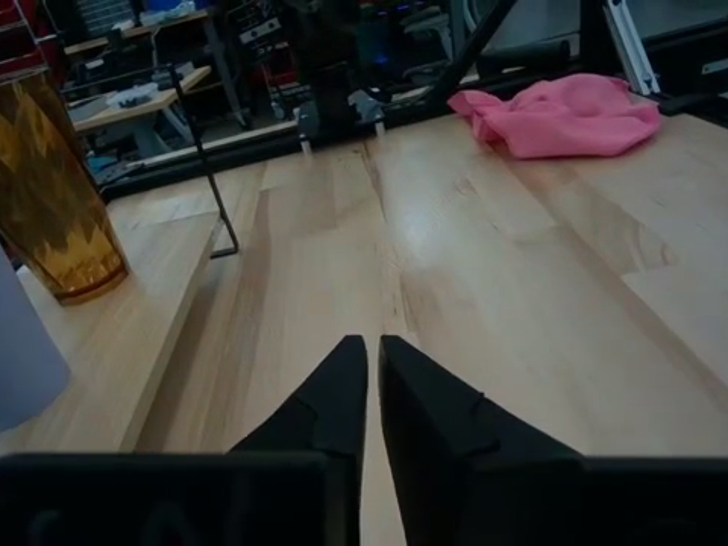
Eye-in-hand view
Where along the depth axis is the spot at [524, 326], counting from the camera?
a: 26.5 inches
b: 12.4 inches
b
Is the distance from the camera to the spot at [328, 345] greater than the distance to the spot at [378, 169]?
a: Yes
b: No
b
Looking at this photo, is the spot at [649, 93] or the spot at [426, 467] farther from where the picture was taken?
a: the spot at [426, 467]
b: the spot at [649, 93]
b
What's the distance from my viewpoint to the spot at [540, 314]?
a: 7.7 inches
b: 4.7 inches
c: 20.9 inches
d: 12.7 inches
d
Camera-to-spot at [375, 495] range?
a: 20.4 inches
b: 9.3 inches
b
